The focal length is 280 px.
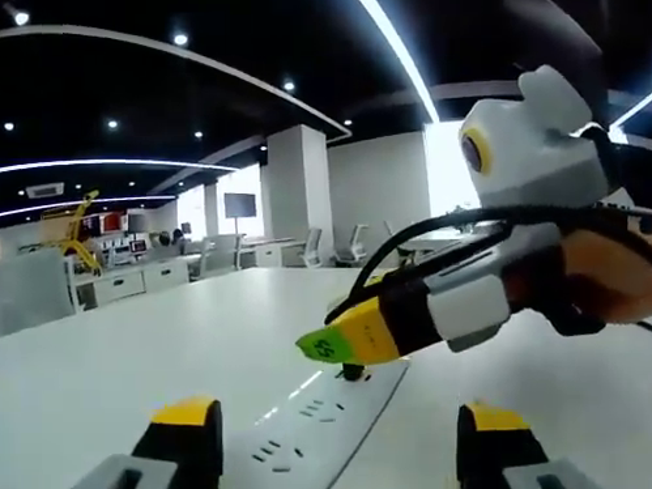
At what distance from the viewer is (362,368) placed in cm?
17.9

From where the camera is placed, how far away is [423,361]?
0.637 feet

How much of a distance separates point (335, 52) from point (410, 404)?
11.052ft

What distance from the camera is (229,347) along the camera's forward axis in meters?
0.256

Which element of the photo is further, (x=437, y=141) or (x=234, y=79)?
(x=437, y=141)

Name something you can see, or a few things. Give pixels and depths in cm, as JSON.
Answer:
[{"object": "plug", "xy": [353, 371], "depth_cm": 17.2}, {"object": "socket strip", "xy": [286, 442], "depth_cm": 11.6}]

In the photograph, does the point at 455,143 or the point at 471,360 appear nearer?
the point at 471,360

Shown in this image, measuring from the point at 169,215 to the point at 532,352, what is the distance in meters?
7.112

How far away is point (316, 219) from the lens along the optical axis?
4288mm

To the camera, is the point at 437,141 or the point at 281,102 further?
the point at 437,141

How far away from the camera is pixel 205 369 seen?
206 mm

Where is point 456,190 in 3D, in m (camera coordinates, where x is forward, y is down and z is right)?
(4.020, -0.910, 2.076)

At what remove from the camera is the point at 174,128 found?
371.6cm

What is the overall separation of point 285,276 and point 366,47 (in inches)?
116.93

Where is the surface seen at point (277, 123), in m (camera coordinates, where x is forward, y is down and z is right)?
(4.321, -2.063, -0.821)

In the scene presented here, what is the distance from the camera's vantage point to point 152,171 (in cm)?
497.9

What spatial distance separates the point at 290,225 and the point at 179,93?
8.647 ft

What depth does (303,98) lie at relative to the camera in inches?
142.14
